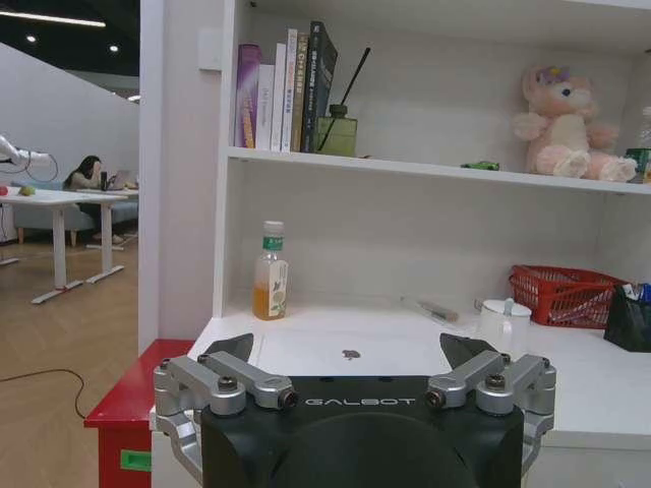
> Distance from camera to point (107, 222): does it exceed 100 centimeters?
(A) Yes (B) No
(A)
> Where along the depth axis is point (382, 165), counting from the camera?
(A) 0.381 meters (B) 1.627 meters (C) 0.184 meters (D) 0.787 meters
(D)
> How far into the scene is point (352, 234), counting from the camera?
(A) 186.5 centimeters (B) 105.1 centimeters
(B)
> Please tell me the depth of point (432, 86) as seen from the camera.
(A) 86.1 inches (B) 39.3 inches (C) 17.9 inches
(B)
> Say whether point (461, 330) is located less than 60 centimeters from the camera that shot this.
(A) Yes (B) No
(B)
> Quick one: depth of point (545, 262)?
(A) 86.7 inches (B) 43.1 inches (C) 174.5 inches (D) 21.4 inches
(B)
